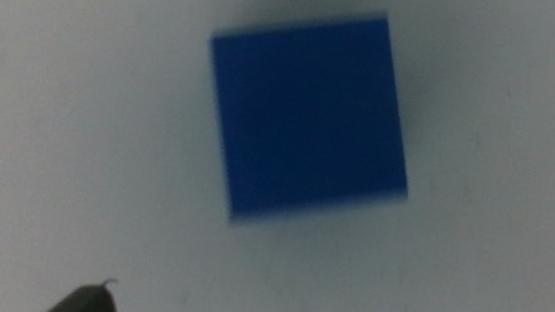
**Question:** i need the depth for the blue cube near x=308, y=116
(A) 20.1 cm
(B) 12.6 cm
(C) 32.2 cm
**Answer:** (A) 20.1 cm

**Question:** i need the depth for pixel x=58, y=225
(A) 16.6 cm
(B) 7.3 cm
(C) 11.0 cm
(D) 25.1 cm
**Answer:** (D) 25.1 cm

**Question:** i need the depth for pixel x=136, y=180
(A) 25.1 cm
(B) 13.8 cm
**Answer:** (A) 25.1 cm

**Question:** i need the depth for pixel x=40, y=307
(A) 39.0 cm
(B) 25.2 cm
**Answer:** (B) 25.2 cm

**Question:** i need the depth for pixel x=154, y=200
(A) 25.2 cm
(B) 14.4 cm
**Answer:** (A) 25.2 cm

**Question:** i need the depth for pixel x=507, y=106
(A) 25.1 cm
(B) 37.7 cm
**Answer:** (A) 25.1 cm

